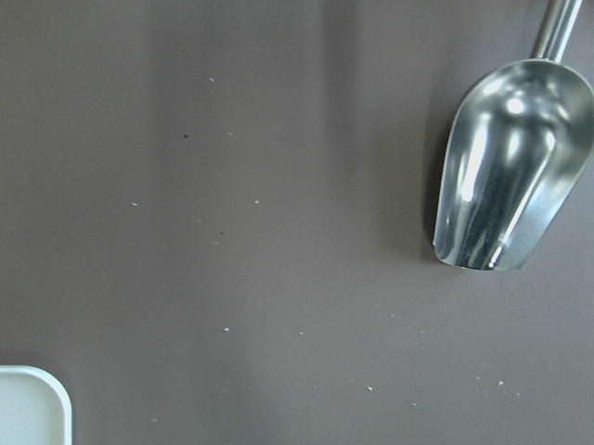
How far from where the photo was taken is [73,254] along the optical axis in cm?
30.4

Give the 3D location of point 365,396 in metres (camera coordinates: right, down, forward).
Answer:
(0.051, 0.134, 0.329)

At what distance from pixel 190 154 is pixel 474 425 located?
0.990 ft

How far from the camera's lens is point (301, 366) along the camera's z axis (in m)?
0.323

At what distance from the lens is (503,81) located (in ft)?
0.933

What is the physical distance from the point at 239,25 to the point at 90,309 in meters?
0.228

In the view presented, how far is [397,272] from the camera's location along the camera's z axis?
0.324 meters

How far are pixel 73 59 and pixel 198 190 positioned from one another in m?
0.123

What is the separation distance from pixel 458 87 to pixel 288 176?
14.3 centimetres

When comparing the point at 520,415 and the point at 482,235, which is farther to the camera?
the point at 520,415

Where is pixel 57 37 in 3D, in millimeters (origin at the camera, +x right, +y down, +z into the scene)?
(-165, -126, 293)

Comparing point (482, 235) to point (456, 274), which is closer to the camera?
point (482, 235)

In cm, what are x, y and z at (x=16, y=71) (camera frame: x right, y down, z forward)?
(-19.3, -10.2, 29.3)

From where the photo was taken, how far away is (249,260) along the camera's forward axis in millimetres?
314

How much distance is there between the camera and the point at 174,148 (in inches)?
11.99

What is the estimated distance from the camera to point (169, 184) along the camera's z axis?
1.004 ft

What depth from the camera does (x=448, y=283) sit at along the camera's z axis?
328mm

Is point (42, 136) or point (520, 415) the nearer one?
point (42, 136)

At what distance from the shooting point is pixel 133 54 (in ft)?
0.978

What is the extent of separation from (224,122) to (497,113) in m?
0.191

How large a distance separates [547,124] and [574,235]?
0.097 metres
